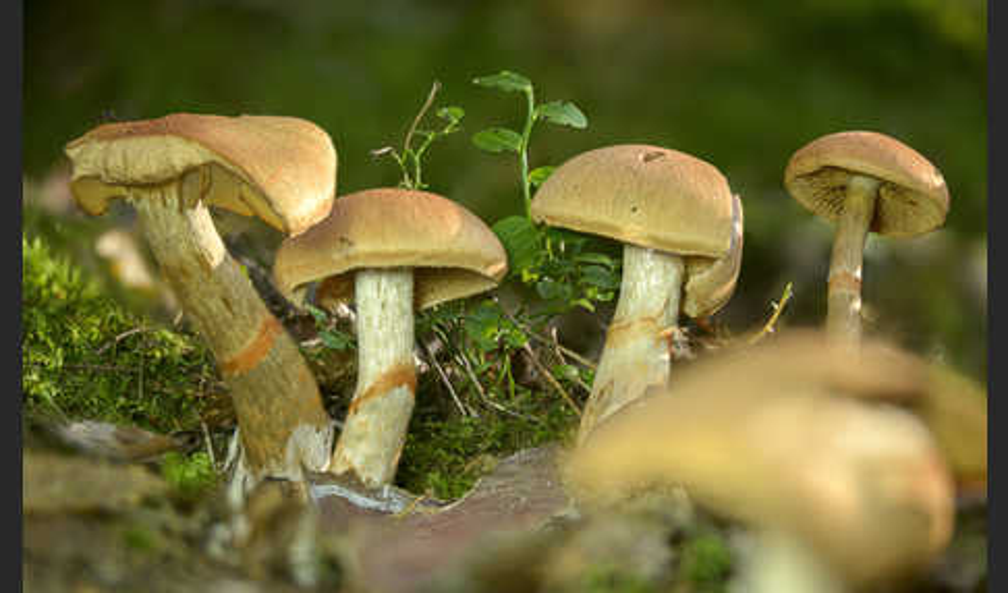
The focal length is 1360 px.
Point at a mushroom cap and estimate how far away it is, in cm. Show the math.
Location: (782, 467)
Endpoints: (600, 426), (953, 504)
Apparent span = √((953 − 600)² + (504 − 426)²) = 362 px
True span ≈ 6.3 cm
Depth = focal length × true span ÷ apparent span = 1360 × 6.3 ÷ 362 = 23.7 cm
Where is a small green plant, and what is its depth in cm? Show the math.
Location: (542, 243)
Endpoints: (505, 71), (573, 305)
Apparent span = √((573 − 505)² + (305 − 71)²) = 244 px
True span ≈ 7.1 cm
Depth = focal length × true span ÷ apparent span = 1360 × 7.1 ÷ 244 = 39.6 cm
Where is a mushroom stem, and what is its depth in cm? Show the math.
Location: (237, 334)
Endpoints: (158, 187), (312, 469)
Apparent span = √((312 − 158)² + (469 − 187)²) = 321 px
True span ≈ 8.9 cm
Depth = focal length × true span ÷ apparent span = 1360 × 8.9 ÷ 321 = 37.7 cm
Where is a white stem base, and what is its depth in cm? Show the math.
Location: (380, 378)
Endpoints: (370, 486), (390, 270)
Apparent span = √((390 − 370)² + (486 − 270)²) = 217 px
True span ≈ 6.1 cm
Depth = focal length × true span ÷ apparent span = 1360 × 6.1 ÷ 217 = 38.2 cm
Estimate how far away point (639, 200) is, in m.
0.354
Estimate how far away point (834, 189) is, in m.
0.428
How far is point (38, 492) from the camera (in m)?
0.252
